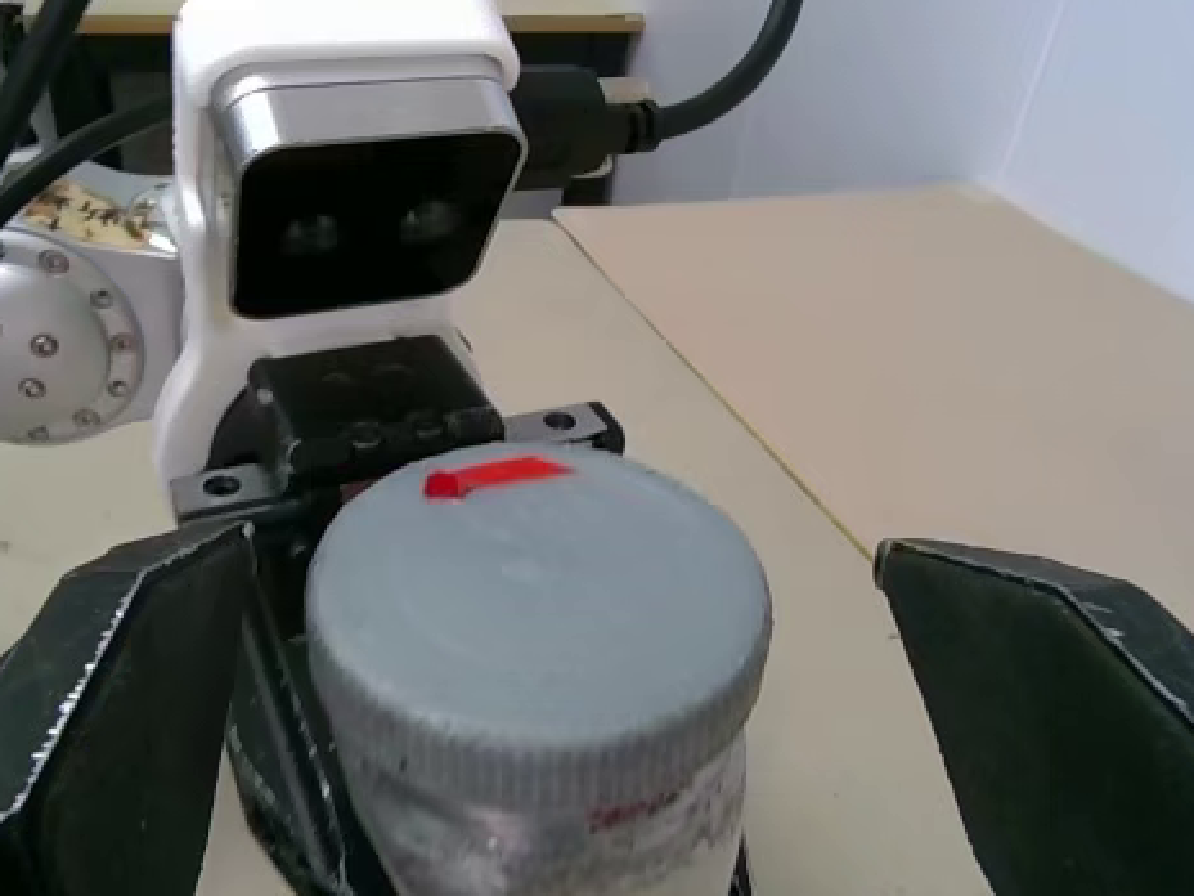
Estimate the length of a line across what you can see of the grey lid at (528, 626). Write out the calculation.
True size ≈ 4.4 cm
Edge pixels: (310, 626), (770, 626)
Size in the image = 770 − 310 = 460 px
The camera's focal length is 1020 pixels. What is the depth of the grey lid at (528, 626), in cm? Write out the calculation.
Depth = focal length × true size / size in the image = 1020 × 4.4 / 460 = 9.8 cm
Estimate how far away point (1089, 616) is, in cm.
7.3
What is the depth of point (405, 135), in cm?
12.8
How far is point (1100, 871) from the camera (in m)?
0.072
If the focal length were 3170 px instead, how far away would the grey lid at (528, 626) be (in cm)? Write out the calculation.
Depth = focal length × true size / size in the image = 3170 × 4.4 / 460 = 30.3 cm
